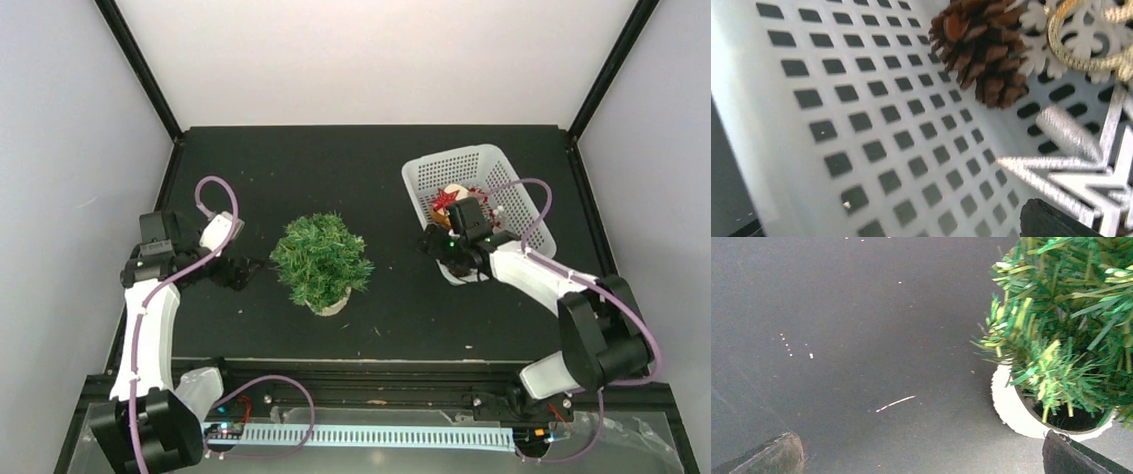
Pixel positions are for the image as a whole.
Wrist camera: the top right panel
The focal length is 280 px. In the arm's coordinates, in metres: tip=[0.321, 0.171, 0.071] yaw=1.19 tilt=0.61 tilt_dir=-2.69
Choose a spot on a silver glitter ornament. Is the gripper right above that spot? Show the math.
Silver glitter ornament: pixel (1069, 174)
Going straight down, the gripper lands at: (965, 173)
Error right in the image ≈ 0.050 m
Error up in the image ≈ 0.005 m
Image right, in the arm's axes = (cos(yaw), sin(yaw)) = (cos(1.19), sin(1.19)) = (0.372, 0.928)
Image up, in the arm's axes = (-sin(yaw), cos(yaw)) = (-0.928, 0.372)
Move = error right × image right + error up × image up = 0.050 × (0.372, 0.928) + 0.005 × (-0.928, 0.372) = (0.014, 0.048) m
Target = tip + move = (0.321, 0.171) + (0.014, 0.048) = (0.335, 0.219) m
Length of the move = √(0.014² + 0.048²) = 0.050 m
Lined up (within 0.02 m)? 0.050 ≥ 0.02, so no
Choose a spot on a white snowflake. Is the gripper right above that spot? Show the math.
White snowflake: pixel (1098, 26)
Going straight down, the gripper lands at: (965, 173)
Error right in the image ≈ 0.057 m
Error up in the image ≈ 0.069 m
Image right, in the arm's axes = (cos(yaw), sin(yaw)) = (cos(1.19), sin(1.19)) = (0.372, 0.928)
Image up, in the arm's axes = (-sin(yaw), cos(yaw)) = (-0.928, 0.372)
Move = error right × image right + error up × image up = 0.057 × (0.372, 0.928) + 0.069 × (-0.928, 0.372) = (-0.043, 0.079) m
Target = tip + move = (0.321, 0.171) + (-0.043, 0.079) = (0.278, 0.250) m
Length of the move = √((-0.043)² + 0.079²) = 0.090 m
Lined up (within 0.02 m)? 0.090 ≥ 0.02, so no
